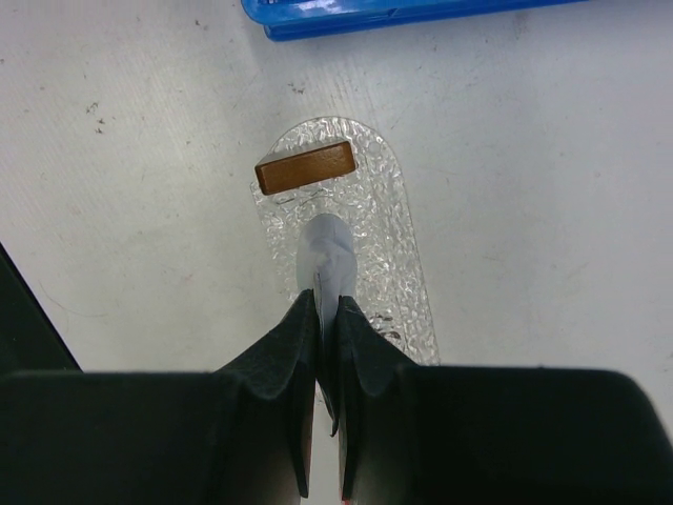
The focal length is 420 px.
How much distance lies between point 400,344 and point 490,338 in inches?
3.41

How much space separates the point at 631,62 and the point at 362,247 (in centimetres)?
25.6

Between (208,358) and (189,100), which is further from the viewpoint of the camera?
(208,358)

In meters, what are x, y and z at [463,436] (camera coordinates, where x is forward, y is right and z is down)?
(0.030, 0.010, 0.014)

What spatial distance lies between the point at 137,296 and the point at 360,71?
0.26 m

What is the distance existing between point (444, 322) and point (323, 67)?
241 mm

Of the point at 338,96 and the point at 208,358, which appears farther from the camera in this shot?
the point at 208,358

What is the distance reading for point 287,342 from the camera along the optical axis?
0.10 meters

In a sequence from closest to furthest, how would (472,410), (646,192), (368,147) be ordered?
1. (472,410)
2. (368,147)
3. (646,192)

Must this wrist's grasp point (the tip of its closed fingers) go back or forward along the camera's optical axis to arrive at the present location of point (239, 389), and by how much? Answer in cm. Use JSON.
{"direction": "back", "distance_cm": 11.0}

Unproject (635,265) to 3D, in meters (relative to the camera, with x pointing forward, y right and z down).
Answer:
(0.376, 0.277, 0.013)

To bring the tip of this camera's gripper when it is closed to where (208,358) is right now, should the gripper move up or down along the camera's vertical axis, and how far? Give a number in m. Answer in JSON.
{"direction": "down", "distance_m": 0.078}

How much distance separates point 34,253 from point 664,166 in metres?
0.53

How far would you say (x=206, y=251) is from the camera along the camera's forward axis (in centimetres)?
34.4

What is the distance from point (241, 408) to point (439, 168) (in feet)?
1.05

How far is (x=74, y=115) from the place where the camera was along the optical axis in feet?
1.00

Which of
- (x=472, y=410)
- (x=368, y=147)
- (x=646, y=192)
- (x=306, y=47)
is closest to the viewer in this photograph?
(x=472, y=410)

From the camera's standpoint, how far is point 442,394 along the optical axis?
0.03 metres

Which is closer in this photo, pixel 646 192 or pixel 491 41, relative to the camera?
pixel 491 41

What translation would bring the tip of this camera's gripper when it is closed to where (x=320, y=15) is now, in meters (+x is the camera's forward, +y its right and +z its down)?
(0.074, -0.005, -0.147)

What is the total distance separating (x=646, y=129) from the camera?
1.107 ft

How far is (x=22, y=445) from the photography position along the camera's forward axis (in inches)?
1.17

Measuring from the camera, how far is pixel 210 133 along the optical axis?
316mm

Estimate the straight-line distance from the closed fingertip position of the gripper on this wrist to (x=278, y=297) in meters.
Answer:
0.22

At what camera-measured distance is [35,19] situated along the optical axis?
285 mm

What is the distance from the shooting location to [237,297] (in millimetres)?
358

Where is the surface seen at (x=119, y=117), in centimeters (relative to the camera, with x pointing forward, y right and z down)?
(30.8, -16.1, -10.0)
